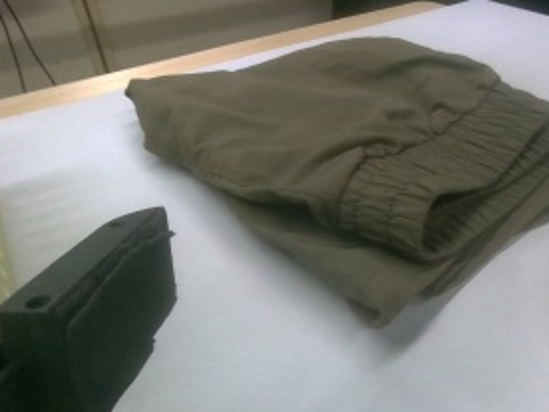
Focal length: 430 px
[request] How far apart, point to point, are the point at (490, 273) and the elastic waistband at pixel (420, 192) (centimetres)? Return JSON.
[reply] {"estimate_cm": 6}
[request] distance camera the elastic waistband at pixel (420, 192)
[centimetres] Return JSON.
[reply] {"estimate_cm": 18}
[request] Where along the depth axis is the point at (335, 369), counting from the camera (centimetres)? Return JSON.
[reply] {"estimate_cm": 18}
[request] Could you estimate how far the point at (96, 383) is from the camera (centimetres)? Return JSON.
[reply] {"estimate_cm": 7}
